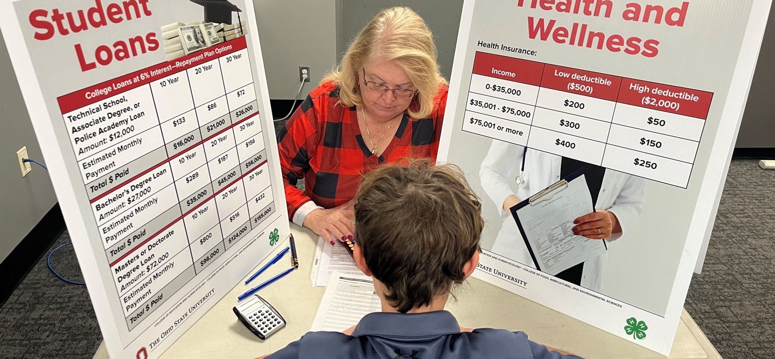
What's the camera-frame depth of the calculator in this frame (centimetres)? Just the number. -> 122.5
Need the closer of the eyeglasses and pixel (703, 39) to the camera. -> pixel (703, 39)
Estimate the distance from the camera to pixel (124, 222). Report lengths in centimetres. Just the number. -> 106.6
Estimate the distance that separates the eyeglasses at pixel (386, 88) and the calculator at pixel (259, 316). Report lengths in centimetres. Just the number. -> 63.6
